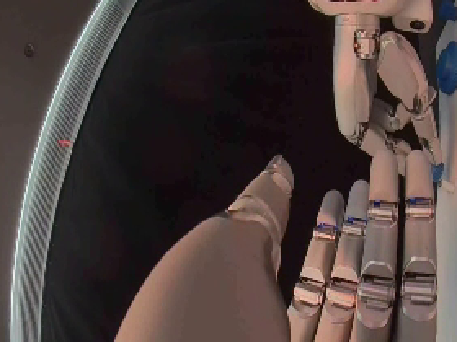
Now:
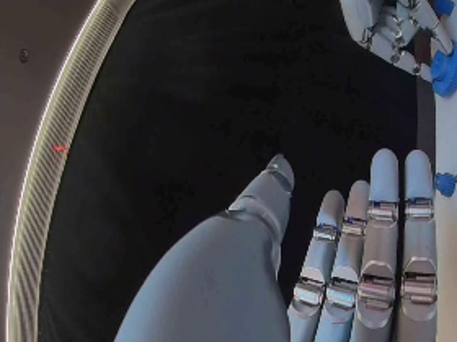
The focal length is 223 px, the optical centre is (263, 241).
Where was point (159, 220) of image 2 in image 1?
[163, 215]
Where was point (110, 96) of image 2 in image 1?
[114, 92]
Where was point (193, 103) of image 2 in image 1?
[198, 100]
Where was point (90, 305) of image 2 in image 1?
[93, 298]
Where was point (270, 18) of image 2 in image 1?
[274, 16]
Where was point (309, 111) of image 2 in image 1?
[313, 110]
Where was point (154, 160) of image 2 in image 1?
[158, 155]
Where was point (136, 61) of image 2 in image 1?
[140, 56]
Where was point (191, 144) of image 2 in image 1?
[196, 140]
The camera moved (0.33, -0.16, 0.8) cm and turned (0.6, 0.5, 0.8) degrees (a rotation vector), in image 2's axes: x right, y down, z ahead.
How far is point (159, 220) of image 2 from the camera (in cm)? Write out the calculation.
Same point in image 1: (163, 215)
Lens distortion: too large to triangulate
Depth ≈ 65.8 cm
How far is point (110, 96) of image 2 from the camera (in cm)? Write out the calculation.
Same point in image 1: (114, 92)
Lens distortion: too large to triangulate
Depth ≈ 82.4 cm
